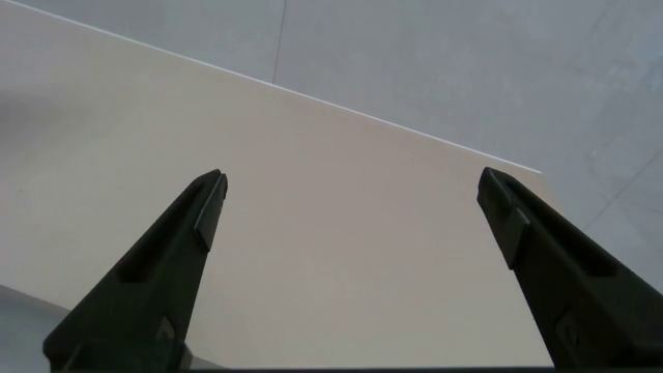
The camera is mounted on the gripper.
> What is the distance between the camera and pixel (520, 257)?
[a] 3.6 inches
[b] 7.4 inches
a
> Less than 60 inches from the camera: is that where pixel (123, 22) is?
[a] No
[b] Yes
b
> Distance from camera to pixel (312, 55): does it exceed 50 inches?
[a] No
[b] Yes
a
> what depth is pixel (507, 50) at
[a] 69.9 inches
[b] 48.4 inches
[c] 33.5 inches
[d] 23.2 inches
d
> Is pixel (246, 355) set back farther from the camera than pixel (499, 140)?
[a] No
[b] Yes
a
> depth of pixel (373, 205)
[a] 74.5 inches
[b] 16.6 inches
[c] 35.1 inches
b
